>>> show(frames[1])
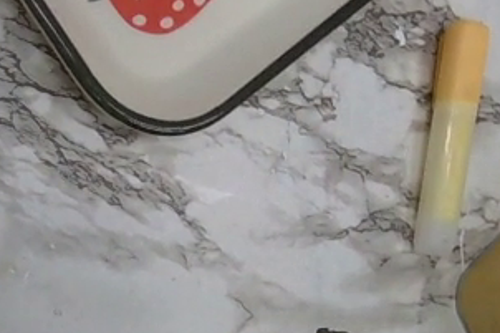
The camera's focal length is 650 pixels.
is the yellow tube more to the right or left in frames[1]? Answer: right
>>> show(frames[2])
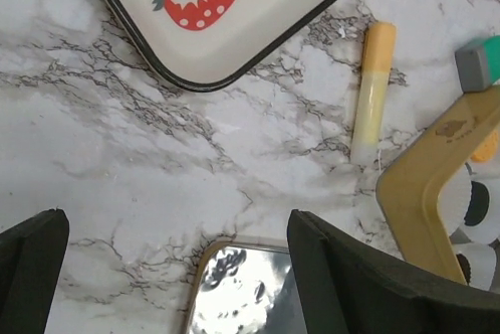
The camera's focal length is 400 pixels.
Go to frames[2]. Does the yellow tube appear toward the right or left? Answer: right
